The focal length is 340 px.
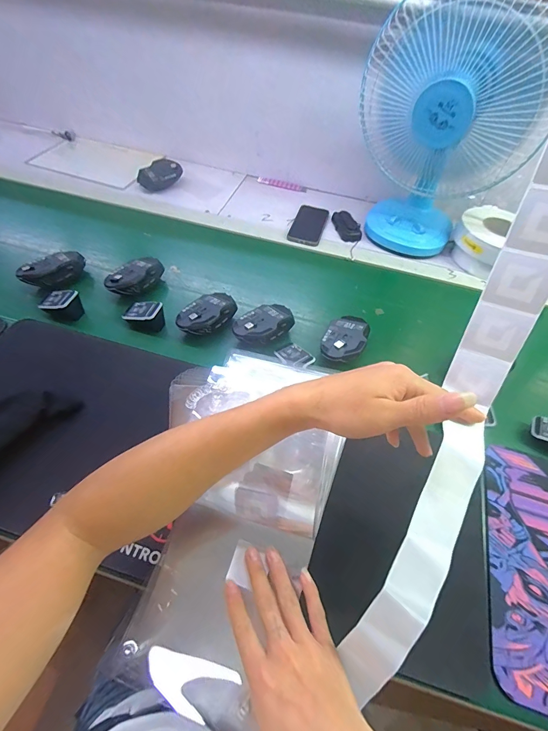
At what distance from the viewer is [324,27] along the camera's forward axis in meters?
0.714

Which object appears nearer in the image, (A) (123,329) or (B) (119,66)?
(A) (123,329)

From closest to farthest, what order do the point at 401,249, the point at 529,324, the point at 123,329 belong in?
the point at 529,324, the point at 123,329, the point at 401,249

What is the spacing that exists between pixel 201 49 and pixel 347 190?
1.581 ft

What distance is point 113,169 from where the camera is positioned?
982 millimetres

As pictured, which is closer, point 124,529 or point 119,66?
point 124,529

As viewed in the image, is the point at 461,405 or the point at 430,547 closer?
the point at 461,405

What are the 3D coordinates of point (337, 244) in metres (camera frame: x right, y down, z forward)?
(0.150, -0.282, 0.805)

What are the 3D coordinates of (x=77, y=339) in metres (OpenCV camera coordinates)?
(-0.339, -0.045, 0.593)

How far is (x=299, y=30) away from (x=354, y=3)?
0.115 m

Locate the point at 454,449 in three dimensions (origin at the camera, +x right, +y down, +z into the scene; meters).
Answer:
(0.146, 0.068, 0.278)

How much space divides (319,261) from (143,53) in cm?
71.6

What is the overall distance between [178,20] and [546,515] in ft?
4.015

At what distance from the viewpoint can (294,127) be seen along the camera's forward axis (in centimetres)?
86.1

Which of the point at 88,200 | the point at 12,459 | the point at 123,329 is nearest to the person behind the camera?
the point at 12,459

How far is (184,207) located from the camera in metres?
0.861

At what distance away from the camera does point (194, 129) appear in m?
0.962

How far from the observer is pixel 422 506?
0.899 feet

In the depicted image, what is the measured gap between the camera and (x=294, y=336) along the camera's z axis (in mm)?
639

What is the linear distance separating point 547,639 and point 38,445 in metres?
0.690

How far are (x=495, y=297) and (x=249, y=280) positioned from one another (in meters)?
0.531

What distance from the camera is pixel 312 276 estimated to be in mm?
747

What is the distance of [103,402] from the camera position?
1.800 feet
